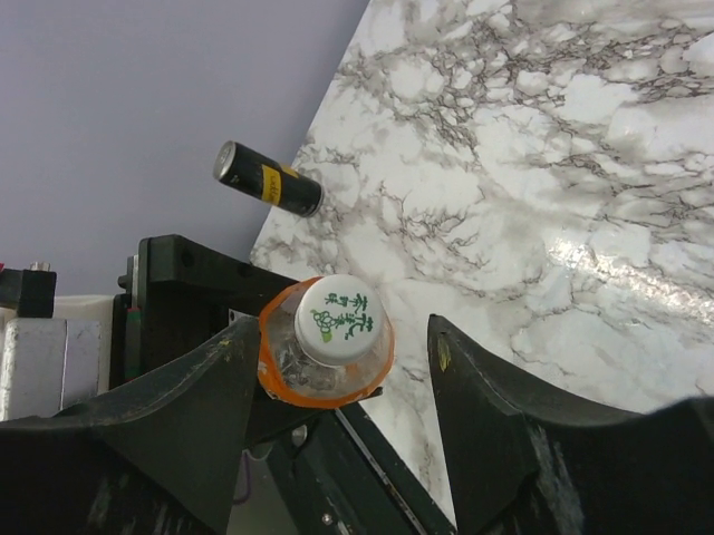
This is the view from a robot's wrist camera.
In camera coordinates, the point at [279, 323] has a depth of 19 cm.
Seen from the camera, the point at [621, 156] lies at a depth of 33 cm.
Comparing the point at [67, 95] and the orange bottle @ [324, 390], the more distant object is the point at [67, 95].
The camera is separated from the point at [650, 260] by 30 cm.
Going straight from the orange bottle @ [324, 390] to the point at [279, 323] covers 3 cm.
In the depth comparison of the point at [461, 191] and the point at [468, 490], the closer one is the point at [468, 490].
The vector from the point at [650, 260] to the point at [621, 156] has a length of 9 cm.
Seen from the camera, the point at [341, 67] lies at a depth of 69 cm.
